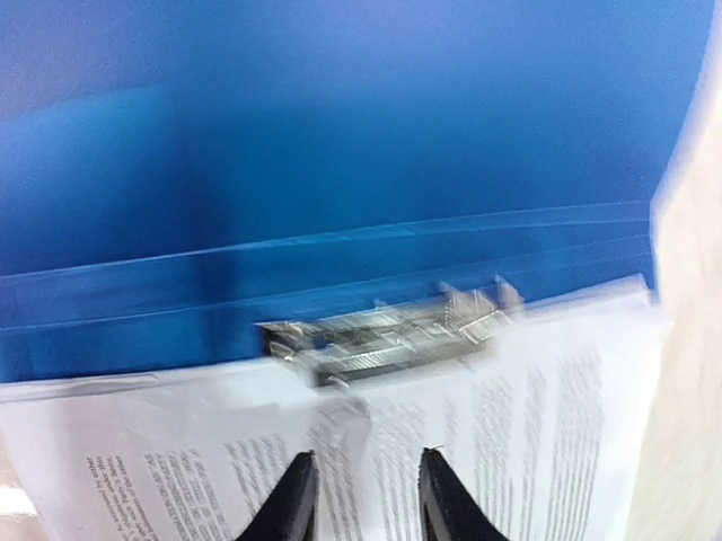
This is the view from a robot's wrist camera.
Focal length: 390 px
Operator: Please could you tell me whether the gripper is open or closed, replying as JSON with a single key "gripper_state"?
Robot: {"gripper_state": "open"}
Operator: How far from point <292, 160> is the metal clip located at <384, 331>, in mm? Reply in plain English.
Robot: Just about 65mm.
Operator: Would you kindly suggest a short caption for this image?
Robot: Gripper near paper and blue folder
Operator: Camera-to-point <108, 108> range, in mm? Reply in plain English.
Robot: Maybe 100mm.
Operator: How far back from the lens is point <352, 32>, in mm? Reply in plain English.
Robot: 118mm from the camera.
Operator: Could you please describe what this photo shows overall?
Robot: A shiny blue sheet or folder fills the upper part of the view, with white printed paper below it and a blurry, greyish clip-like object where they meet. Two dark gripper tips reach in from the bottom edge, and a pale surface is visible at the right.
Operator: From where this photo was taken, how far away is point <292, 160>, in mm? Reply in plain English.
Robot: That's 119mm.
